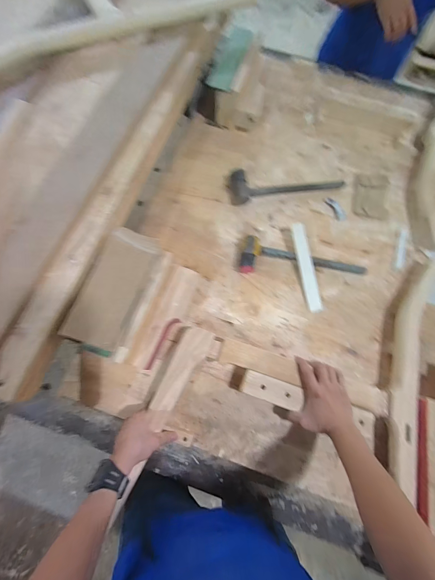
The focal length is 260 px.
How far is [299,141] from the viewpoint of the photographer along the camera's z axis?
76.4cm

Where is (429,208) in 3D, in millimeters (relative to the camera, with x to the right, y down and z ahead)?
(549, -211, 672)

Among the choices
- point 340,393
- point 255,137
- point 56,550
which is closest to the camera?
point 56,550

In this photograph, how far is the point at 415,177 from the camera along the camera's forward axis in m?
0.724

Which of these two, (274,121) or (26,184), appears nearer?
(26,184)

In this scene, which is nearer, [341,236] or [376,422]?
[376,422]

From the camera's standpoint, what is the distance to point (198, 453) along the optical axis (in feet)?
1.881

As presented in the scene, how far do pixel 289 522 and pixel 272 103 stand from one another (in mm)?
1119

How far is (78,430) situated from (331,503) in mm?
573

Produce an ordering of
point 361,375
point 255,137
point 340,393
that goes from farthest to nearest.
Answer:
1. point 255,137
2. point 361,375
3. point 340,393

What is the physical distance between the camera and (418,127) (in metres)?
0.759

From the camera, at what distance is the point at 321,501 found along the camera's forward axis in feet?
1.815

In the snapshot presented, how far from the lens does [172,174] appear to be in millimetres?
759

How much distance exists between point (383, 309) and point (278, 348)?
0.289 meters

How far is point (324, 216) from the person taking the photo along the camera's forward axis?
2.338 ft

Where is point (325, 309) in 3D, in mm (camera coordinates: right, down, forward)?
(274, 50, 658)

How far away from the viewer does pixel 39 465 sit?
1.133 m

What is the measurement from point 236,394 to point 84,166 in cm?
61.6

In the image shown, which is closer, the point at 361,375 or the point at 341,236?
the point at 361,375

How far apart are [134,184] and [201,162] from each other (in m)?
0.271

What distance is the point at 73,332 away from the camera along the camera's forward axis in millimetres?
477

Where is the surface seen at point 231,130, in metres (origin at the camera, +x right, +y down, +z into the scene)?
(0.042, -0.486, 0.792)

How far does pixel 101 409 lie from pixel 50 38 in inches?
36.72
